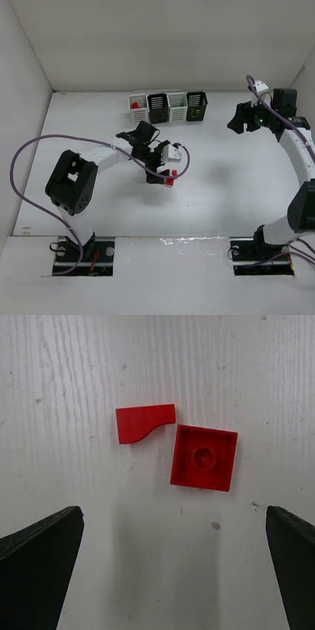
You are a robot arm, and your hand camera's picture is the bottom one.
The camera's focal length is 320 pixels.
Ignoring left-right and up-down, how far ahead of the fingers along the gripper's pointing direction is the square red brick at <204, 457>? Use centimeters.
3.3 cm in the pointing direction.
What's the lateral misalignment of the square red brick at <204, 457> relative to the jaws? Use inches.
Should be 0.6 in to the right.
